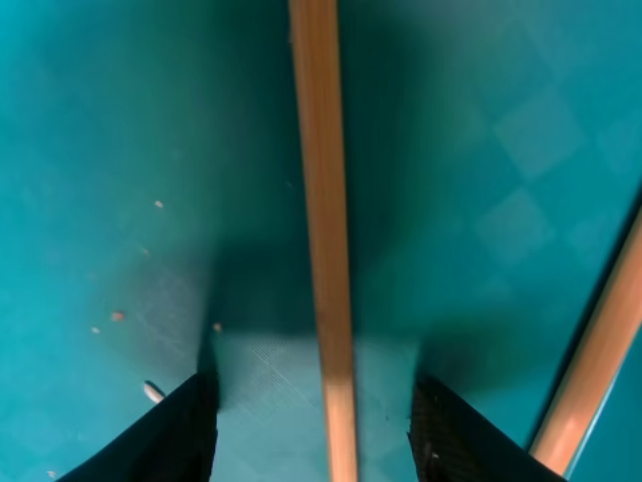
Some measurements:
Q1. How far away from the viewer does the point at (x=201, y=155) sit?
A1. About 2.9 inches from the camera.

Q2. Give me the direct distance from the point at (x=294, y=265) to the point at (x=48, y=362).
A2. Around 2.3 inches.

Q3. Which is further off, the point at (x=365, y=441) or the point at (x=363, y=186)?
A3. The farther one is the point at (x=365, y=441).

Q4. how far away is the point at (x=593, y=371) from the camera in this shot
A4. About 3.5 inches.

